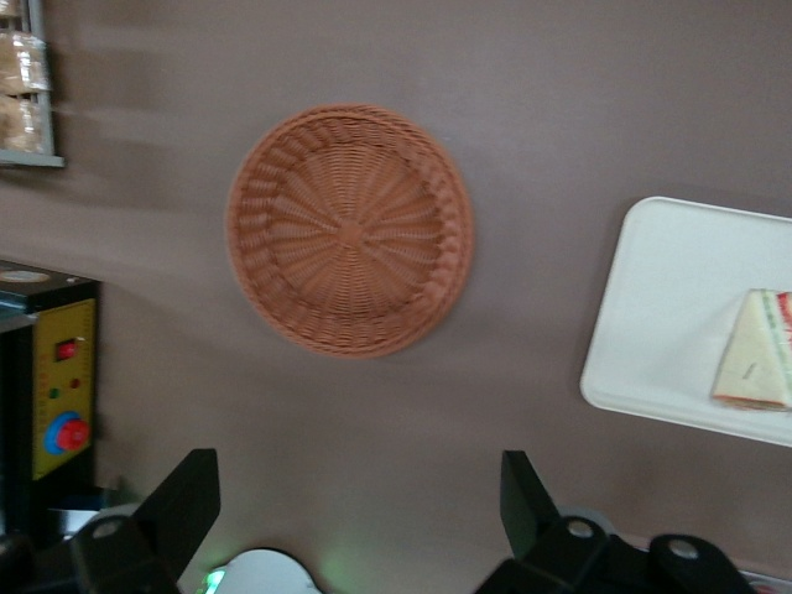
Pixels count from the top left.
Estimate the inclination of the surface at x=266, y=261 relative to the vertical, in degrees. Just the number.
43

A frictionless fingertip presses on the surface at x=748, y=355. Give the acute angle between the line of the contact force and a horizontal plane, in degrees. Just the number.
89

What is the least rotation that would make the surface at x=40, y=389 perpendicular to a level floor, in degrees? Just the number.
1

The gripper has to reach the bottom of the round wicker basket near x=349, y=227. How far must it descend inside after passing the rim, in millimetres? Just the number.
46

